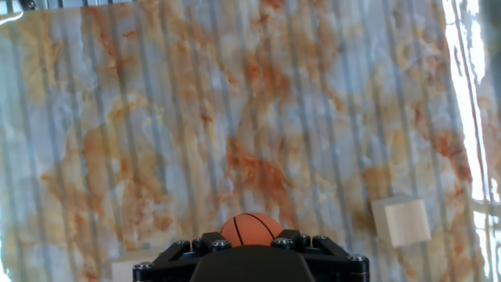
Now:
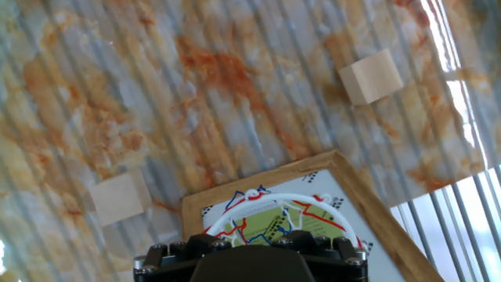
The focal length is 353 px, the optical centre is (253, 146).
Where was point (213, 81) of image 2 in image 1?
[251, 184]
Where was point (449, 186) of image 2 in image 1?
out of view
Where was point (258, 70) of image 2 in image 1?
[295, 184]
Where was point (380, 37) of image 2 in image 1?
[417, 179]
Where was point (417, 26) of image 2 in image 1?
[456, 178]
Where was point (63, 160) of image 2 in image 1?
[96, 225]
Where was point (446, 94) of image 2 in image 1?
[471, 248]
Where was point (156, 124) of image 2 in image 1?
[189, 211]
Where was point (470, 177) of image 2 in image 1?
out of view
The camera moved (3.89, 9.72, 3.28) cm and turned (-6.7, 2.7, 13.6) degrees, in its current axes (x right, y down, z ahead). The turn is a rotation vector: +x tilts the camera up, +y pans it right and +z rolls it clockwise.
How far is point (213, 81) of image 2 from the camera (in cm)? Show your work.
Match in image 1: (251, 184)
Lens distortion: small
Without the rotation = (251, 184) rotated by (6.7, -2.7, -13.6) degrees = (239, 144)
Shift in y = 144 - 81 = 63 px
Pixels from centre = 144 - 146 = -2 px
Depth = (focal length × move down - pixels from centre × move ahead) / shift = (353 × 9.72 - (-2) × 3.28) / 63 = (3431.16 - (-6.56)) / 63 = 3437.72 / 63 = 54.6 cm
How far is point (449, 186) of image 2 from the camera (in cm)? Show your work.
Match in image 1: out of view, so can't triangulate
Depth by eye ≈ 59.2 cm
